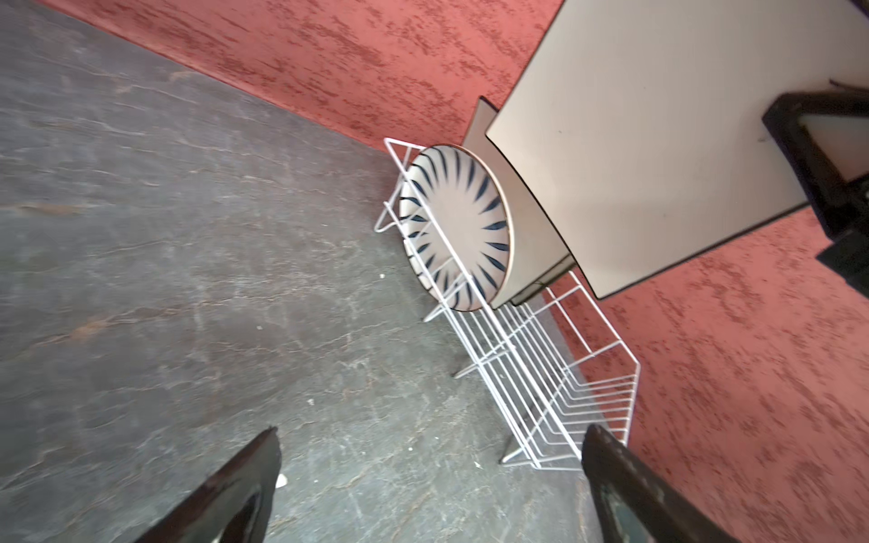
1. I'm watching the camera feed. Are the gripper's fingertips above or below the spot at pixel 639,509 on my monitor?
Above.
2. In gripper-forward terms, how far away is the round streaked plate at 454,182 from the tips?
31.7 centimeters.
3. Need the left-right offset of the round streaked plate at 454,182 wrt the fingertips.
3.3 centimeters right.
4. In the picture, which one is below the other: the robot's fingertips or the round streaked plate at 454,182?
The robot's fingertips.
